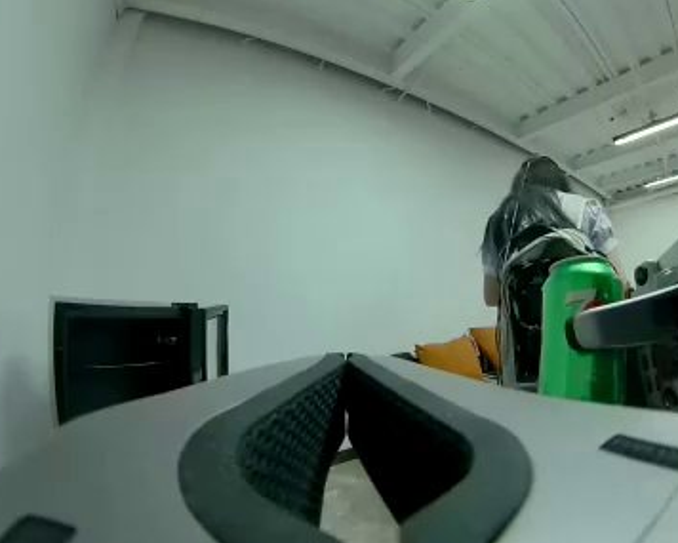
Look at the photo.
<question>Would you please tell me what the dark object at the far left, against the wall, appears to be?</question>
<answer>It appears to be a black, box-like cabinet with its door open.</answer>
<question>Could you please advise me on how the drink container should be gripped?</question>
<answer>Please grip it gently around its sides and keep it upright, so that it isn't dented or spilled.</answer>
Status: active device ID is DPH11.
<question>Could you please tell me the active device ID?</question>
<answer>The active device ID is DPH11.</answer>
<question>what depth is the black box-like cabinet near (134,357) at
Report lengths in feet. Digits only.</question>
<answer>2.5</answer>
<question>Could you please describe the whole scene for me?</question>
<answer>The view looks across a pale surface in a white-walled room with exposed ceiling beams and strip lights, with dark gripper fingers in the foreground. A green can stands on the right near another dark gripper-like part, and a person with long dark hair and cables on their back is behind it. A black, box-like cabinet with its door open is on the left, and orange cushions are visible in the background.</answer>
